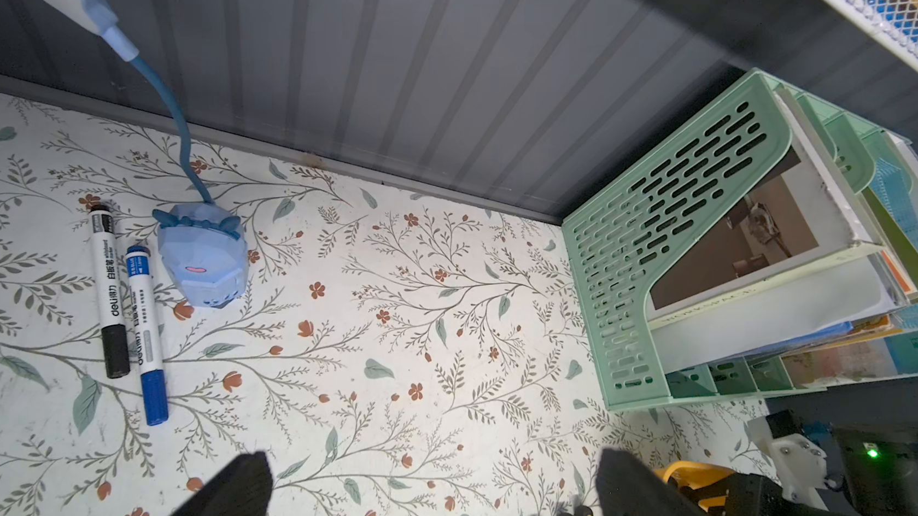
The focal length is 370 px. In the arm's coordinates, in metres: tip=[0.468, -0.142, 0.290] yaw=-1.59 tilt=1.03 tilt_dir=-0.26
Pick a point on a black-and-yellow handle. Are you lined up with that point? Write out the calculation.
Black-and-yellow handle: pixel (584, 514)
Going straight down, the gripper lands at: (309, 480)
Offset right in the picture ≈ 0.279 m
Offset up in the picture ≈ -0.028 m
Picture right, in the arm's axes = (cos(yaw), sin(yaw)) = (cos(-1.59), sin(-1.59)) = (-0.019, -1.000)
Picture up, in the arm's axes = (-sin(yaw), cos(yaw)) = (1.000, -0.019)
Move = offset right · picture right + offset up · picture up = 0.279 · (-0.019, -1.000) + (-0.028) · (1.000, -0.019) = (-0.033, -0.278) m
Target = tip + move = (0.468, -0.142) + (-0.033, -0.278) = (0.435, -0.420) m
Length of the move = √((-0.033)² + (-0.278)²) = 0.280 m
Lined up (within 0.02 m)? 0.280 ≥ 0.02, so no
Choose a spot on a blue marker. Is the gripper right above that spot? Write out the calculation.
Blue marker: pixel (146, 329)
Going straight down, the gripper lands at: (309, 480)
Offset right in the picture ≈ -0.145 m
Offset up in the picture ≈ 0.099 m
Picture right, in the arm's axes = (cos(yaw), sin(yaw)) = (cos(-1.59), sin(-1.59)) = (-0.019, -1.000)
Picture up, in the arm's axes = (-sin(yaw), cos(yaw)) = (1.000, -0.019)
Move = offset right · picture right + offset up · picture up = -0.145 · (-0.019, -1.000) + 0.099 · (1.000, -0.019) = (0.102, 0.143) m
Target = tip + move = (0.468, -0.142) + (0.102, 0.143) = (0.570, 0.001) m
Length of the move = √(0.102² + 0.143²) = 0.176 m
Lined up (within 0.02 m)? 0.176 ≥ 0.02, so no
